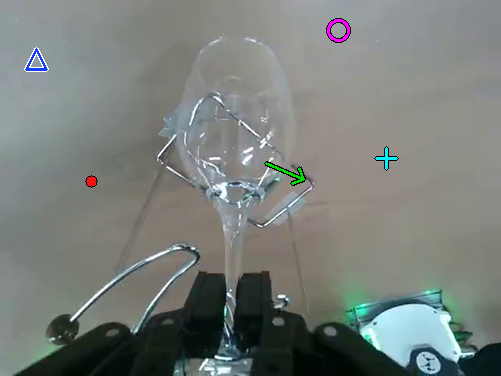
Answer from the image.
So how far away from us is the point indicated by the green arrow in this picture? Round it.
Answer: 44 cm
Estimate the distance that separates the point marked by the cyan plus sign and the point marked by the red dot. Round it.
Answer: 42 cm
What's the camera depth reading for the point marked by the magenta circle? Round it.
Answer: 32 cm
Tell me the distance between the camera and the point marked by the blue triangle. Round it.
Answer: 34 cm
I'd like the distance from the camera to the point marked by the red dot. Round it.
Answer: 43 cm
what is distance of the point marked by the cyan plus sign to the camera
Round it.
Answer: 42 cm
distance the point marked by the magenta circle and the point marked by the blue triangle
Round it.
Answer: 33 cm
